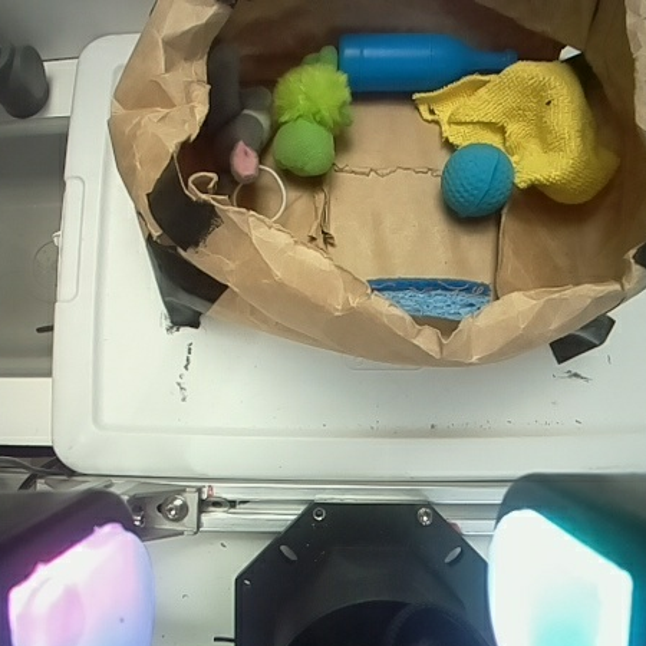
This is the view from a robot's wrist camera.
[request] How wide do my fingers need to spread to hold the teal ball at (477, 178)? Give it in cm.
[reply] About 3.8 cm
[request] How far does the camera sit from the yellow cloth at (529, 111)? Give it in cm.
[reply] About 26.3 cm
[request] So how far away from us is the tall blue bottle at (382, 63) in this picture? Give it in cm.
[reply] About 27.8 cm
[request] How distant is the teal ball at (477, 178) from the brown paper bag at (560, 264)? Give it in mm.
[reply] About 82 mm
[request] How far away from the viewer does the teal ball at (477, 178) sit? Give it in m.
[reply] About 0.252 m
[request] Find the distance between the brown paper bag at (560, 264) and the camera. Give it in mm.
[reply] About 284 mm
